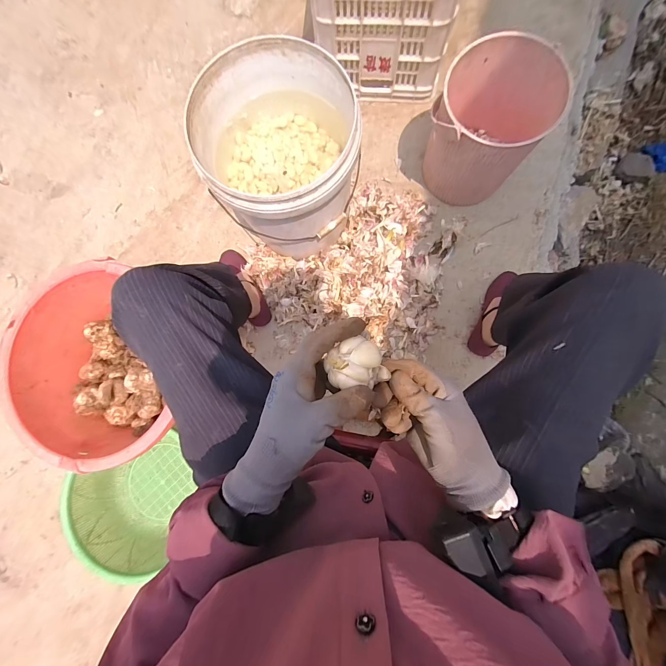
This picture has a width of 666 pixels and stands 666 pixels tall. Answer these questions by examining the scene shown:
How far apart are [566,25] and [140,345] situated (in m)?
1.386

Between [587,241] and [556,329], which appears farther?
[587,241]

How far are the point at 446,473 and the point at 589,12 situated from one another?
1369 millimetres

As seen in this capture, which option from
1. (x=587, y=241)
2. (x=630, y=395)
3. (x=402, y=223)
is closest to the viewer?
(x=402, y=223)

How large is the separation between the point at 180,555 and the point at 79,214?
108.1cm

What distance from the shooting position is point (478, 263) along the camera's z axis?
0.809m

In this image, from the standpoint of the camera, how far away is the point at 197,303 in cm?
37.0

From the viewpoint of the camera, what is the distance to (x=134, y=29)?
960 millimetres

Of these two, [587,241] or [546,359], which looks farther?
[587,241]

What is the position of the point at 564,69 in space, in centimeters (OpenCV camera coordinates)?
(47.3, -53.8, 59.7)

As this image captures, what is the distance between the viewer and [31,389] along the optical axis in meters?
0.558

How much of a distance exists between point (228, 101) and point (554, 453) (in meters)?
0.797

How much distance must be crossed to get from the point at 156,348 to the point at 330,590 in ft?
0.965

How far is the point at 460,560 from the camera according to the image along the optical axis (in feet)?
0.747

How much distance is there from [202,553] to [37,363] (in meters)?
0.587

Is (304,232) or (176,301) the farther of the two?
(304,232)

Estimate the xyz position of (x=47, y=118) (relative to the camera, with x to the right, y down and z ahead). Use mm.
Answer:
(-918, -691, 940)

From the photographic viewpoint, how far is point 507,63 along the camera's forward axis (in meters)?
0.644

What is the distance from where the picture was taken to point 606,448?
968 millimetres

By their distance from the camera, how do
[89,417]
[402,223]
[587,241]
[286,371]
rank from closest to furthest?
1. [286,371]
2. [89,417]
3. [402,223]
4. [587,241]

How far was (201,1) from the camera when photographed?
95.3 cm

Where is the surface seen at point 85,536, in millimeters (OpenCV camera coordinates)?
(-600, 495, 708)

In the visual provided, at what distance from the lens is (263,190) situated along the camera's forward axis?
0.653m
